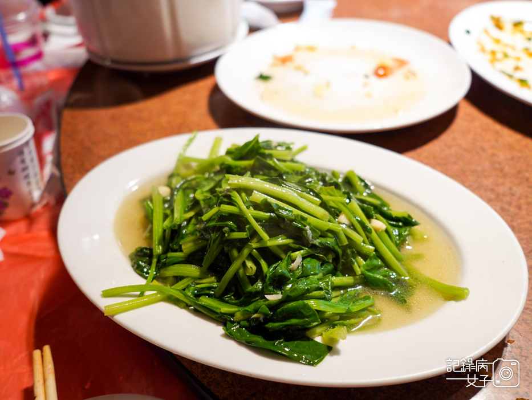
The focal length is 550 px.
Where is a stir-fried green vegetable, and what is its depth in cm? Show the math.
Position in the image: (273, 249)
Edge pixels: (151, 229), (467, 292)
Apparent size = √((467 - 151)² + (292 - 229)²) = 322 px
Real size ≈ 21.0 cm
Depth = focal length × real size / apparent size = 550 × 21.0 / 322 = 35.9 cm
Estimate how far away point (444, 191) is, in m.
0.400
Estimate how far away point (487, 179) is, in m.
0.462
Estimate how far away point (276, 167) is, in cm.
39.6
